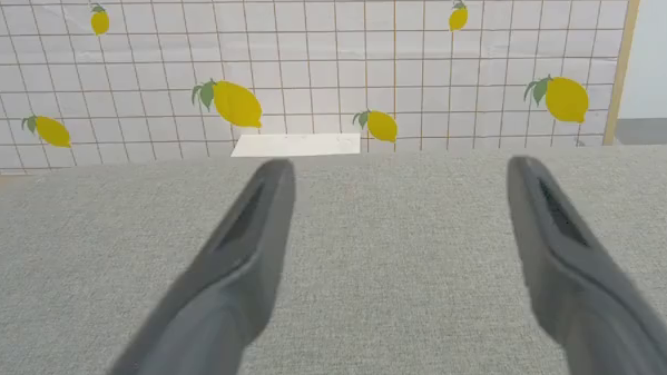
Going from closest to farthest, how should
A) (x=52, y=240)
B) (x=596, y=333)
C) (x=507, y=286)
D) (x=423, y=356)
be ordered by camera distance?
(x=596, y=333) → (x=423, y=356) → (x=507, y=286) → (x=52, y=240)

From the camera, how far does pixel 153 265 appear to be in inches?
13.65

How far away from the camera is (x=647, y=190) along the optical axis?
378mm

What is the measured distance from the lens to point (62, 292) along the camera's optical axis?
336 millimetres

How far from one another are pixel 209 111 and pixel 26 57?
320 millimetres

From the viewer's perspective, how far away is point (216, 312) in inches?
3.14

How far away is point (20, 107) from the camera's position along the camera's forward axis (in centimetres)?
100.6

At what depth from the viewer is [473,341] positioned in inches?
10.59

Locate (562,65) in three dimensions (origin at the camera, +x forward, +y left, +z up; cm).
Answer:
(90.3, -40.0, 21.3)

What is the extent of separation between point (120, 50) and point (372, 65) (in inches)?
16.86

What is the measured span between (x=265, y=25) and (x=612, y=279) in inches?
34.69

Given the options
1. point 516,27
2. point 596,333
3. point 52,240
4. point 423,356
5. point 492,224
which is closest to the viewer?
point 596,333

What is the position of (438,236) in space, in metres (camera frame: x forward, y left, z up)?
(0.345, -0.067, -0.031)

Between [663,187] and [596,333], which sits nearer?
[596,333]

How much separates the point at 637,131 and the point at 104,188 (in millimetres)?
1114

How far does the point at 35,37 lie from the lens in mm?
931

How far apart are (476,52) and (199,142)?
1.719ft

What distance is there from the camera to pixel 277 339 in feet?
0.934

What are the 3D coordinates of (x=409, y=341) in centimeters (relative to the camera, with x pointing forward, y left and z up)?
(27.5, -3.8, -7.6)

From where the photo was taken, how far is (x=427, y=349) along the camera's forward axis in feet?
0.882

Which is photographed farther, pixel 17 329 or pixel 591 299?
pixel 17 329

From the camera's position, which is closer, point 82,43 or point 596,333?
point 596,333

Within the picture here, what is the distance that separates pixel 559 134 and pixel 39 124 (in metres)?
0.952
